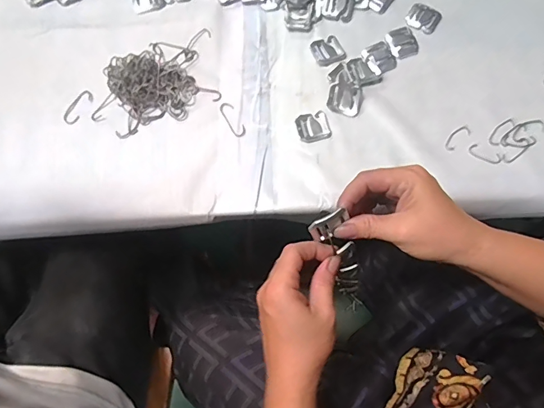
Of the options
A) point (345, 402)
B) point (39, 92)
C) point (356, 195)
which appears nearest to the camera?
point (356, 195)

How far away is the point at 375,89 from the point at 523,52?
0.175 meters

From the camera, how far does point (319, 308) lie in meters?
0.338

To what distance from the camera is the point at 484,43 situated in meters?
0.471

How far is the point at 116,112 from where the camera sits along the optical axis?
0.491 metres

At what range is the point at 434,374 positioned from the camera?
0.370 m

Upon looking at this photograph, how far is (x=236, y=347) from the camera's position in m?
0.485

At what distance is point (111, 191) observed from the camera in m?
0.466

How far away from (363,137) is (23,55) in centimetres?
40.4

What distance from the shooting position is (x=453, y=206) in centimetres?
32.4

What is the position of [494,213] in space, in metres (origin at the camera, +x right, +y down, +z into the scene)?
(0.235, 0.010, 0.430)

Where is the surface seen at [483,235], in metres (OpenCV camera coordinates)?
(0.165, 0.024, 0.317)

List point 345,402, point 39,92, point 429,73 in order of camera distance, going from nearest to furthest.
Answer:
point 345,402, point 429,73, point 39,92

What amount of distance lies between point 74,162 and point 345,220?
1.012 ft

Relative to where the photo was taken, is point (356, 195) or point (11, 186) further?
point (11, 186)

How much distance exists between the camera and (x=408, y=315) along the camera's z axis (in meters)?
0.466

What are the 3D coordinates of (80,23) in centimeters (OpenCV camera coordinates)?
(-22.2, -21.0, 53.6)

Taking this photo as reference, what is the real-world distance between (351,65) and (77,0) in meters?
0.337

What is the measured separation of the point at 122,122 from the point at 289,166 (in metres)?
0.192

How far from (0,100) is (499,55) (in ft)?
1.850

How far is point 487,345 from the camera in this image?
1.389ft

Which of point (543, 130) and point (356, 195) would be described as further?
point (543, 130)

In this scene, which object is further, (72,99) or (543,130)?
(72,99)
